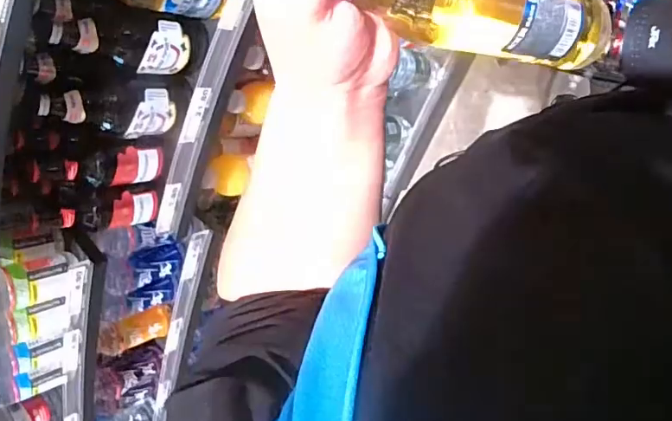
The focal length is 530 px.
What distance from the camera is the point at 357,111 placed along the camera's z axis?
326mm

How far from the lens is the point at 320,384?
242mm

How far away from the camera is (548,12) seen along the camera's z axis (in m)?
0.315

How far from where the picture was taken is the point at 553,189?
0.884 feet

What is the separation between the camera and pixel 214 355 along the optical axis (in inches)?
12.18

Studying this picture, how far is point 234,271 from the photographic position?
399mm
